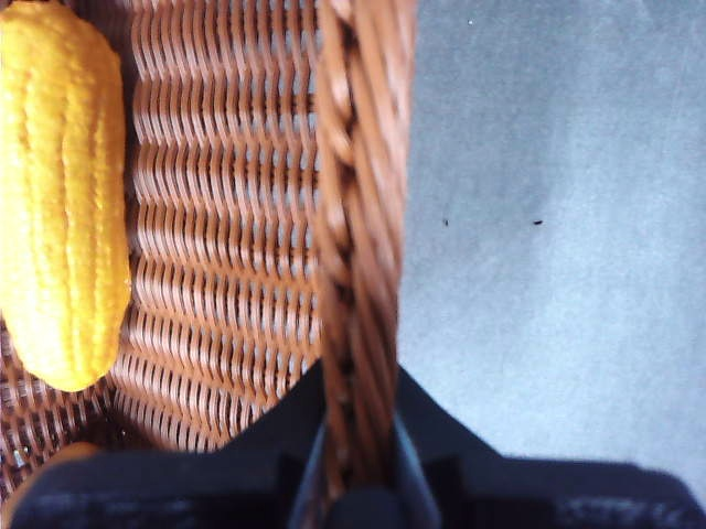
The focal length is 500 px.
[request] Would point column 491, row 236 be farther from the viewpoint than the corn at column 61, row 198?
Options: No | Yes
[reply] Yes
[request] Would point column 568, row 105 be farther from the viewpoint than point column 217, row 421?
Options: Yes | No
[reply] Yes
[request] Would point column 217, row 445 be farther from the viewpoint than point column 103, row 444?
Options: Yes | No
[reply] No
[request] i need the depth for point column 434, row 386
Options: 32 centimeters | 51 centimeters | 13 centimeters | 21 centimeters
[reply] 32 centimeters
[request] Length of the straight line joining point column 551, row 382 and the corn at column 61, row 198?
Options: 237 centimeters | 28 centimeters | 58 centimeters | 117 centimeters
[reply] 28 centimeters
[request] Quick one: depth of point column 551, row 382?
Options: 32 centimeters | 66 centimeters
[reply] 32 centimeters
